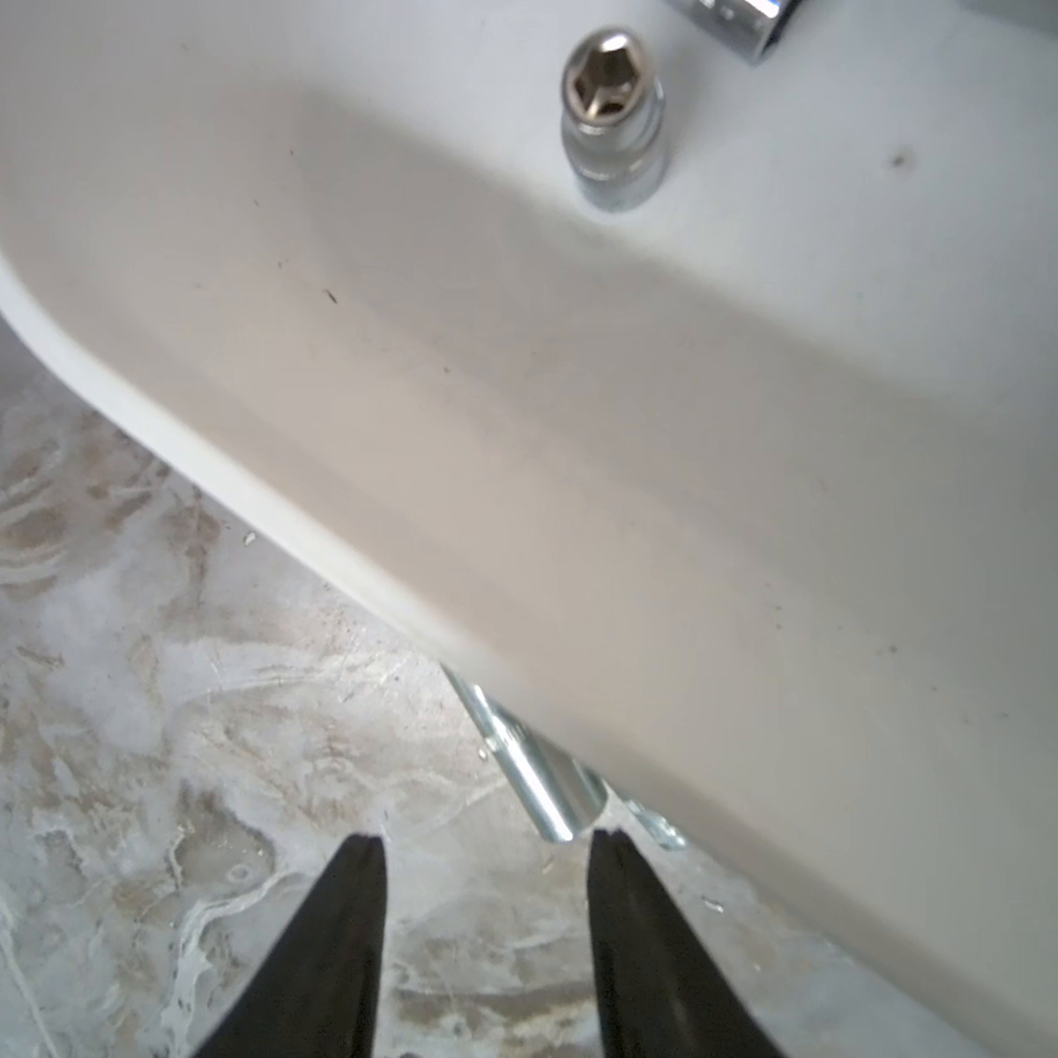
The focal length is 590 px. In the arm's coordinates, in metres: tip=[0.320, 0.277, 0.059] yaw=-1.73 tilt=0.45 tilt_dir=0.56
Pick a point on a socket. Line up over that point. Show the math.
Socket: at (525, 766)
Spot straight below the gripper: (534, 773)
Offset right in the image ~ -0.001 m
Offset up in the image ~ 0.002 m
Image right, in the arm's axes = (cos(yaw), sin(yaw)) = (cos(-1.73), sin(-1.73)) = (-0.159, -0.987)
Image up, in the arm's axes = (-sin(yaw), cos(yaw)) = (0.987, -0.159)
Move = offset right * image right + offset up * image up = -0.001 * (-0.159, -0.987) + 0.002 * (0.987, -0.159) = (0.002, 0.001) m
Goal = tip + move = (0.320, 0.277) + (0.002, 0.001) = (0.322, 0.278) m
Length of the move = sqrt(0.002**2 + 0.001**2) = 0.002 m
Lined up before the move (within 0.02 m)? 0.002 < 0.02, so yes
